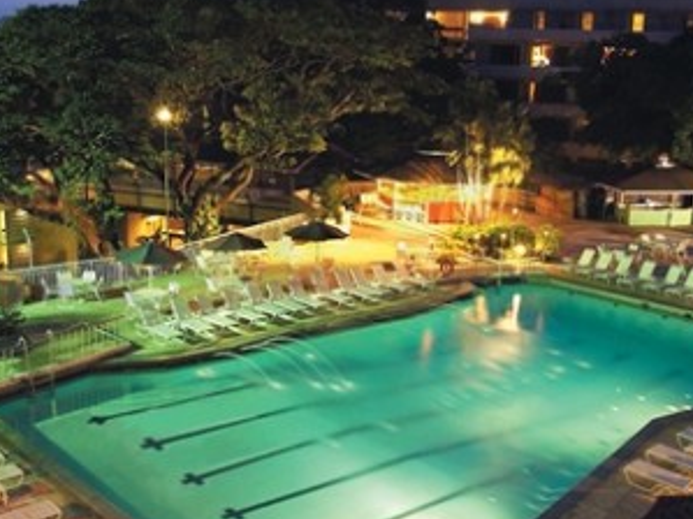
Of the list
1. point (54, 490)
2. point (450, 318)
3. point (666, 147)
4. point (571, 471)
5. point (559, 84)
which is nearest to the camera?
point (54, 490)

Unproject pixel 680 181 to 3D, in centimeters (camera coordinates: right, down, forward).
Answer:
(1131, -263, 3263)

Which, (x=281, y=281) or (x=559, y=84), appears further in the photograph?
(x=559, y=84)

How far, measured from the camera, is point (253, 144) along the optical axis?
27.7 m

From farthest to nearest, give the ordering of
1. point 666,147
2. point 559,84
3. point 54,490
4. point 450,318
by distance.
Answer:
1. point 559,84
2. point 666,147
3. point 450,318
4. point 54,490

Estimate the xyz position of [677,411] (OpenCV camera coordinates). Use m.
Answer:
(5.93, 2.71, 17.15)

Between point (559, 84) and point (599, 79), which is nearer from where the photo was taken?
point (599, 79)

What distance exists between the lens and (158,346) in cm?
1949

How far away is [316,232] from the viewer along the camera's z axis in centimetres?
2470

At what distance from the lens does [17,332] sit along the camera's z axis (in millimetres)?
19069

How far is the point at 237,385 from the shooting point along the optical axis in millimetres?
18340

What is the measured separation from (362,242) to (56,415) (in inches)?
589

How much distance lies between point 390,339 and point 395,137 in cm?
1777

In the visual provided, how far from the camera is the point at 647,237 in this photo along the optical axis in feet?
99.4

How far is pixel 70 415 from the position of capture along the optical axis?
654 inches

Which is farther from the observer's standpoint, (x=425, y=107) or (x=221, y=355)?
(x=425, y=107)

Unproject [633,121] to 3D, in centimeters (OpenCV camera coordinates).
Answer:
(1078, -517, 3621)

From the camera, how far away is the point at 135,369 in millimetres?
18604

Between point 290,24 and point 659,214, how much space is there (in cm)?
1502

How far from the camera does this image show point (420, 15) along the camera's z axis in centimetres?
4983

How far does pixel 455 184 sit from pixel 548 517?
22977 mm

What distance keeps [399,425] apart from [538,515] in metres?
3.96

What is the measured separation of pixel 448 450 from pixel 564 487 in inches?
80.6
